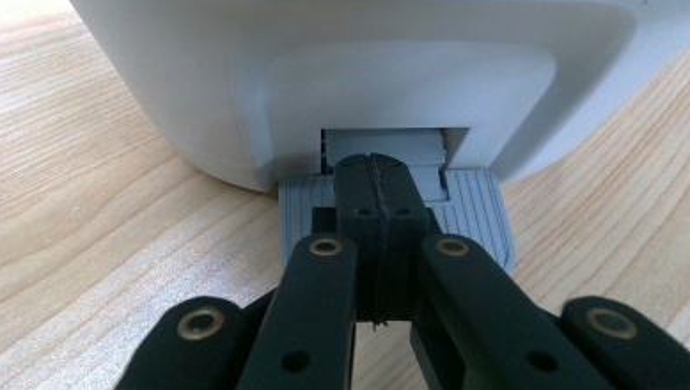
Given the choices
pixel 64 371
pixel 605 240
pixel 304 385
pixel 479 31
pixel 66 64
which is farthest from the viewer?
pixel 66 64

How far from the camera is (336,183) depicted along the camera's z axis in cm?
9.4

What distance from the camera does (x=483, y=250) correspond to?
75mm

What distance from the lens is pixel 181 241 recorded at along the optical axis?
0.389 ft

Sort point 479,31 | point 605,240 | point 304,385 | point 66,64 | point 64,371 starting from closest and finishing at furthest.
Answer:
point 304,385
point 479,31
point 64,371
point 605,240
point 66,64

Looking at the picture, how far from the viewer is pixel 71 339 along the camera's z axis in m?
0.104

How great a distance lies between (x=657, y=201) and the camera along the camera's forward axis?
0.134m

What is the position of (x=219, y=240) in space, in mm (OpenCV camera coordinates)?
(-39, 14, 119)

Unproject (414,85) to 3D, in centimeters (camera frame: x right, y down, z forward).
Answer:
(1.6, -2.5, 8.9)

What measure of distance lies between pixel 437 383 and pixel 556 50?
0.223ft

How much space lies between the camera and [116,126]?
138 millimetres

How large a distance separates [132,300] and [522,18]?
0.118 m

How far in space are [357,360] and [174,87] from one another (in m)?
0.082

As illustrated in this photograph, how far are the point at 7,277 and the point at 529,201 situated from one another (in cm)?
16.4

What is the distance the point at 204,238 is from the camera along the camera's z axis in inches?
4.71

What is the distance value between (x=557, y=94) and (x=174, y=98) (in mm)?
89

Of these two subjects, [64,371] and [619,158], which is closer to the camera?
[64,371]

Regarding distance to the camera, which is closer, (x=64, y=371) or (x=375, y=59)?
(x=375, y=59)

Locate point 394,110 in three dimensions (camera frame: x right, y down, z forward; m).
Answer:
(0.013, -0.021, 0.098)

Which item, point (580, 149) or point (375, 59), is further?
point (580, 149)

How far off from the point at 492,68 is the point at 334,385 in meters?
0.071

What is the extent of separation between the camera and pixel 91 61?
0.153 meters

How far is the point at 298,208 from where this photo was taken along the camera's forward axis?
10.2cm
